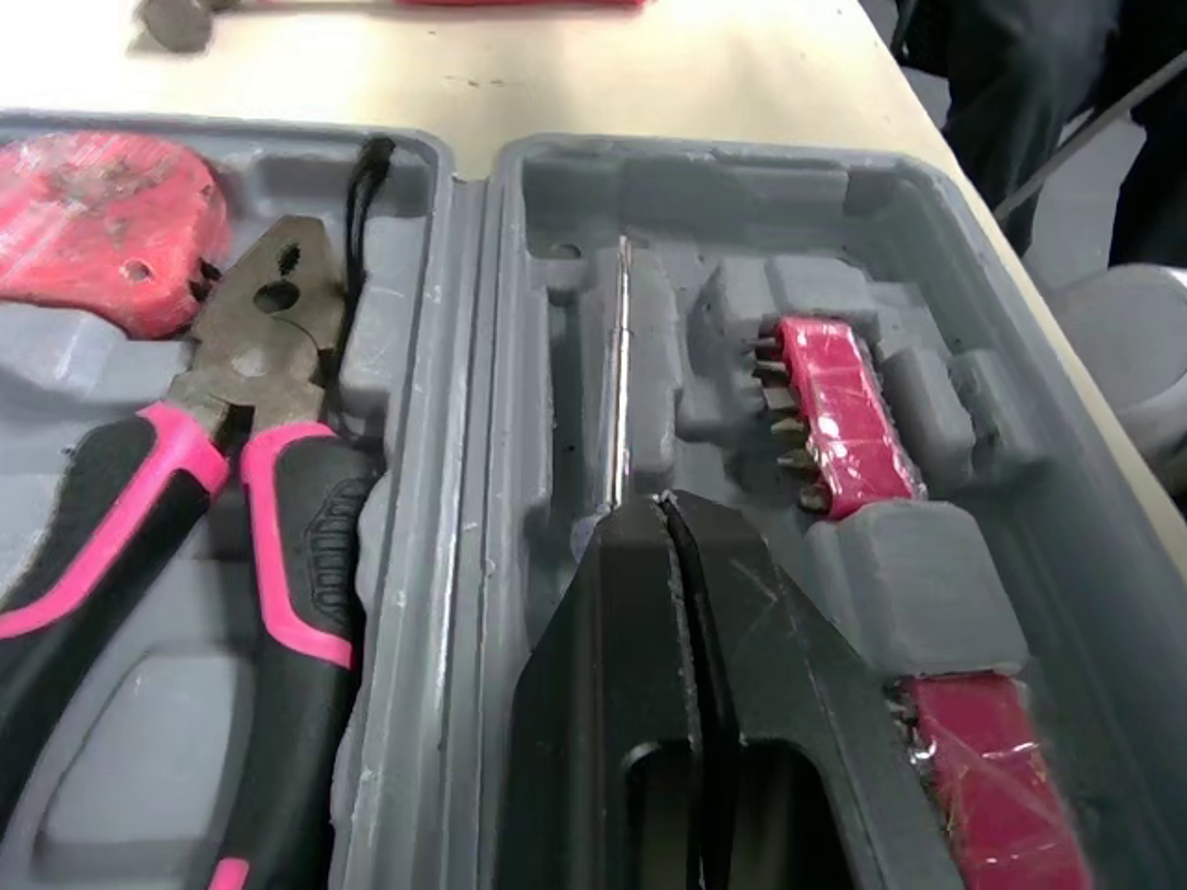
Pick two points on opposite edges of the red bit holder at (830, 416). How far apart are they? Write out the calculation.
True span ≈ 2.0 cm
Edge pixels: (788, 435), (880, 395)
Span in pixels = √((880 - 788)² + (435 - 395)²) = 100 px
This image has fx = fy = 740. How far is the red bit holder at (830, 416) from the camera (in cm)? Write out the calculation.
Depth = focal length × true span / span in pixels = 740 × 2.0 / 100 = 14.8 cm
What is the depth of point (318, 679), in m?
0.10
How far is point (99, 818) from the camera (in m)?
0.09
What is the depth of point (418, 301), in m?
0.15
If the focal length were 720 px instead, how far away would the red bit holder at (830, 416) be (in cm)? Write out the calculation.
Depth = focal length × true span / span in pixels = 720 × 2.0 / 100 = 14.4 cm
